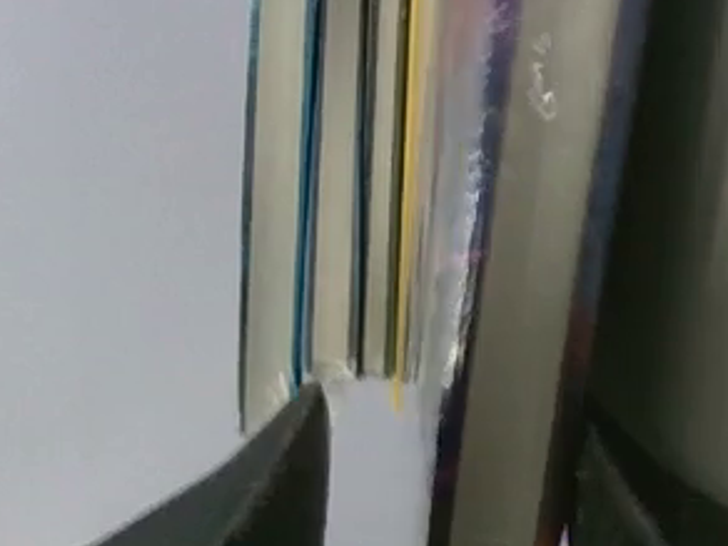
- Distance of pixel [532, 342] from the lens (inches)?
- 4.6 inches.
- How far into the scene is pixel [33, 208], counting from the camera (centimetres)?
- 71.4 centimetres.
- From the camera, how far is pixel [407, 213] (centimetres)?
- 38.0 centimetres.
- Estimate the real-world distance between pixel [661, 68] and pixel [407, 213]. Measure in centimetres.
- 24.6 centimetres.
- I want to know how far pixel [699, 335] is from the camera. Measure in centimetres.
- 12.2 centimetres.
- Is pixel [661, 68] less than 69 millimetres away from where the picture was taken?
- No.
